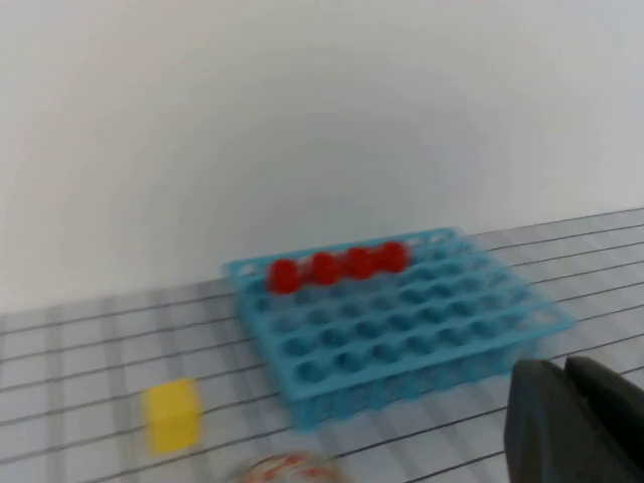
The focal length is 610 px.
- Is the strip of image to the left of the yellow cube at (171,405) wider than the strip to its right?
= no
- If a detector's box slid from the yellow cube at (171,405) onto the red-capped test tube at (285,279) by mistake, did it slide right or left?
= right
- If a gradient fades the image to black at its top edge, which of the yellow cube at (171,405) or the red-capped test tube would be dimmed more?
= the red-capped test tube
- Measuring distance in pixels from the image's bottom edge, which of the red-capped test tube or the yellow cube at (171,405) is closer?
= the yellow cube
